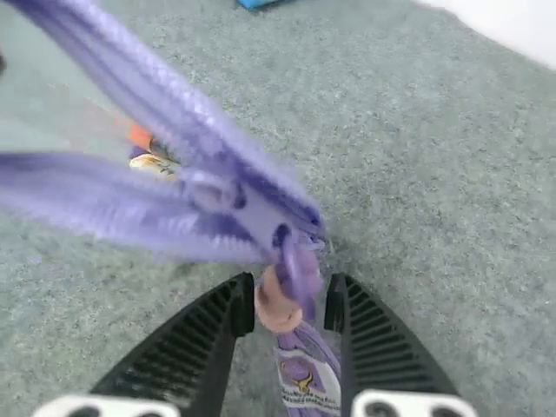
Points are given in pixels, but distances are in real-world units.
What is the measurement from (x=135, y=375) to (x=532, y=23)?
420 mm

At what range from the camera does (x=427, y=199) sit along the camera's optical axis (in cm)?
27.6

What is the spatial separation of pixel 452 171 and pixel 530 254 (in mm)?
76

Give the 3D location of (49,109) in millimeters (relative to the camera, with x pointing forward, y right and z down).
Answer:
(323, -195, -82)

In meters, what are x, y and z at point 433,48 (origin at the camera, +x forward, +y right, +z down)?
(0.373, 0.139, -0.152)

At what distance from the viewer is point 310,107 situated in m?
0.33

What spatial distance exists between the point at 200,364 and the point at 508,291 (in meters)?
0.22

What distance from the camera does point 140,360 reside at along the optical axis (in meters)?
0.08

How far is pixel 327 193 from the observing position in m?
0.28

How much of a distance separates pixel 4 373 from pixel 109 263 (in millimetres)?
78

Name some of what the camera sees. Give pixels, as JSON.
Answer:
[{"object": "pale pink bead", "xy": [274, 308]}, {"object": "small purple tag", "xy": [308, 382]}, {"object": "slider", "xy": [212, 192]}]

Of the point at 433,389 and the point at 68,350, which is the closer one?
the point at 433,389

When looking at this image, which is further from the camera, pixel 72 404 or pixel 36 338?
pixel 36 338

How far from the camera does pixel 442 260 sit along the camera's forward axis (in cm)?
25.0

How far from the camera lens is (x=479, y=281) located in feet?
0.80

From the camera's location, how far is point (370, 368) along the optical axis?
0.09 metres

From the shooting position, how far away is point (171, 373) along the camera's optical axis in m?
0.08

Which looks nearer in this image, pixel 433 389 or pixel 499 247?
pixel 433 389
